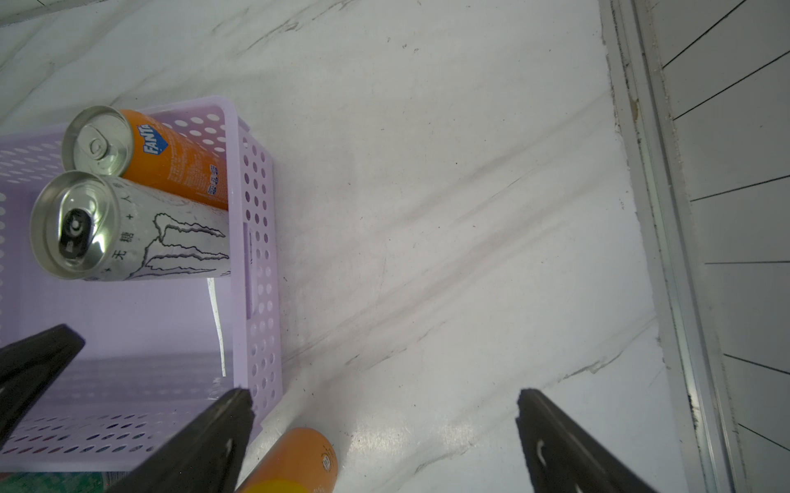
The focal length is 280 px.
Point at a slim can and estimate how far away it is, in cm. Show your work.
Location: (111, 230)
Edges: (129, 279), (131, 182)
Apparent span = √((131 - 129)² + (279 - 182)²) = 97 px
True span ≈ 5.3 cm
Depth = focal length · true span / apparent span = 280 · 5.3 / 97 = 15.3 cm
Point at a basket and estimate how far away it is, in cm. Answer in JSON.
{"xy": [174, 344], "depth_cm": 28.9}
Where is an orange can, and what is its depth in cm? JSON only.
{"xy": [297, 468], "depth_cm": 20.7}
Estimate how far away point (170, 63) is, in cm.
32.4
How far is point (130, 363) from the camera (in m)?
0.293
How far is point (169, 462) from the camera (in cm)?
6.5
